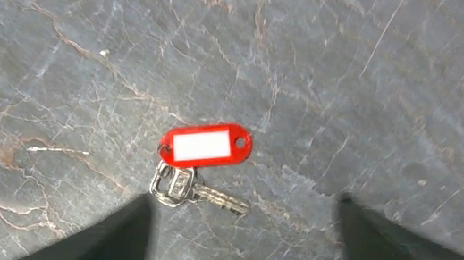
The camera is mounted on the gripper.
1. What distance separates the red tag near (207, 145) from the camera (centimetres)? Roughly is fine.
21cm
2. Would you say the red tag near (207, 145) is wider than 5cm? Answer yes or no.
no
